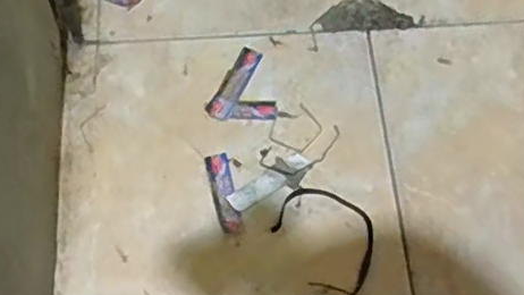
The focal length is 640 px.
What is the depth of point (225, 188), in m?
0.66
